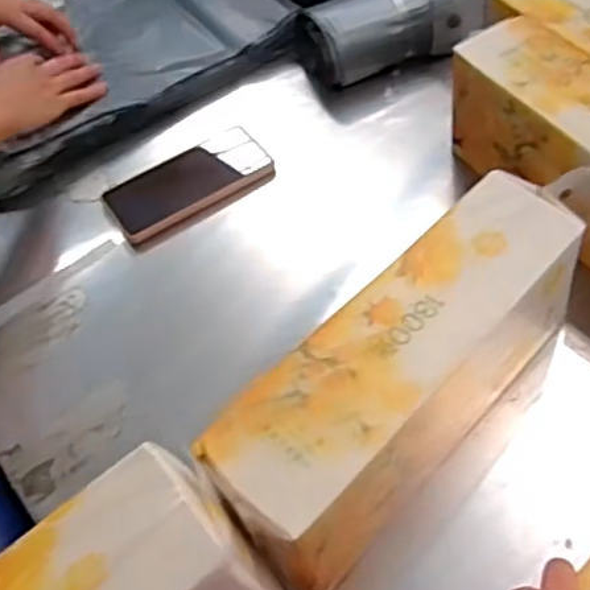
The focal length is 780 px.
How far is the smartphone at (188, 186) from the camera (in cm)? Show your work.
Opposite edges: (116, 221), (261, 146)
Actual size across the view ≈ 16.8 cm
Size in pixels = √((261 − 116)² + (221 − 146)²) = 163 px
Distance = focal length × actual size ÷ size in pixels = 780 × 16.8 ÷ 163 = 80.4 cm
